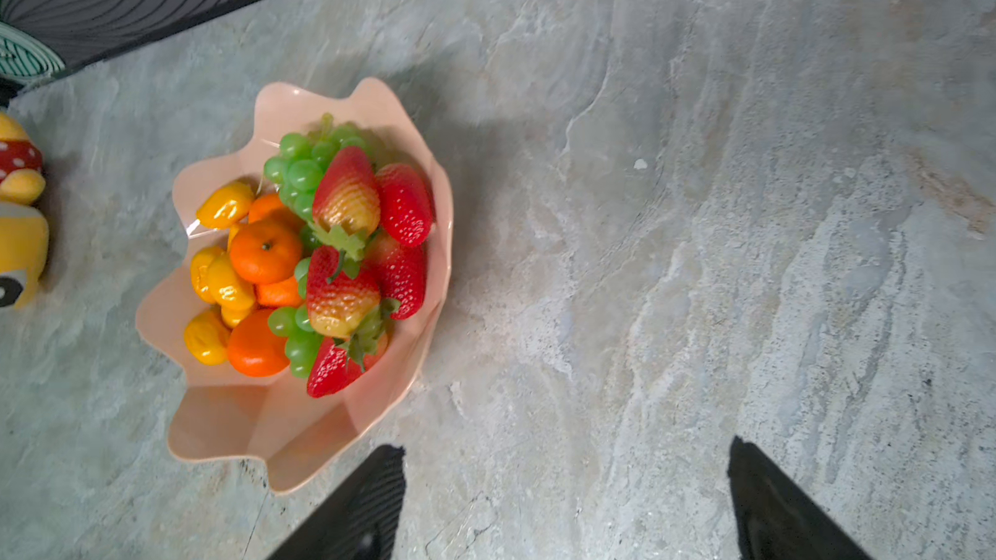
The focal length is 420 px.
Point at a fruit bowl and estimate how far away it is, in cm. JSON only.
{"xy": [242, 416], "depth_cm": 28.7}
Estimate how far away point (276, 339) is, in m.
0.297
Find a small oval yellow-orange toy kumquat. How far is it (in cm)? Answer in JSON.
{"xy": [205, 336], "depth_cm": 29.6}
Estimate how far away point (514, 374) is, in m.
0.279
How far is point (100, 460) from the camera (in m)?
0.367
